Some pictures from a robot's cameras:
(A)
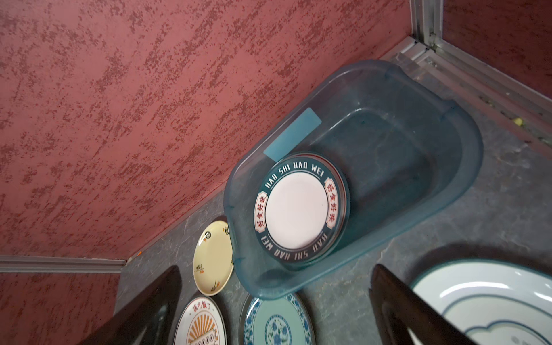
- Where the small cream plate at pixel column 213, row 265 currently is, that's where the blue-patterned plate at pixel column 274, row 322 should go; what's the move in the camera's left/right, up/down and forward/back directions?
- 14.8 centimetres left, 2.9 centimetres up, 13.7 centimetres forward
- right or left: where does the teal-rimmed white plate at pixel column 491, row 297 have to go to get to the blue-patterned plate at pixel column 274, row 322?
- Left
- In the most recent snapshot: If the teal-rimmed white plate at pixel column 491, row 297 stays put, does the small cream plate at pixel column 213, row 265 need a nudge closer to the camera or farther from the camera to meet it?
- Closer
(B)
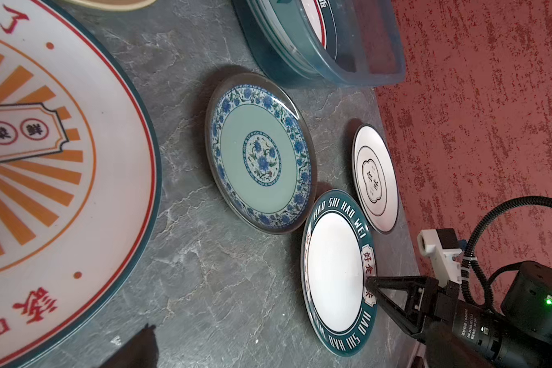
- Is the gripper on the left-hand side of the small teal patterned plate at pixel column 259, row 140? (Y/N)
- N
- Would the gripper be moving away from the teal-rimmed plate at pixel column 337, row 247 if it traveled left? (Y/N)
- Y
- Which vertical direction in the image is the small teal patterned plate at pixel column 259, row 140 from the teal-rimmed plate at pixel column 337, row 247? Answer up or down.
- Up
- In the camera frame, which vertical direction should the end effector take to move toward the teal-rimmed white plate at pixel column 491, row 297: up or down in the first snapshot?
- Down
